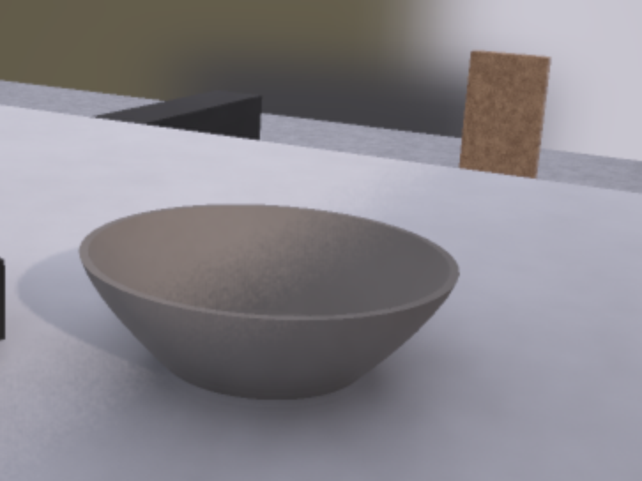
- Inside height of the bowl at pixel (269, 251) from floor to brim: 1.4 inches
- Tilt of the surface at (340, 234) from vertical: 29 degrees
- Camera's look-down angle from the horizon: 16 degrees
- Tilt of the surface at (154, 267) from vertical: 38 degrees
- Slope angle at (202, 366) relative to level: 50 degrees
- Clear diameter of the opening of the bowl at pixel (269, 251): 4.9 inches
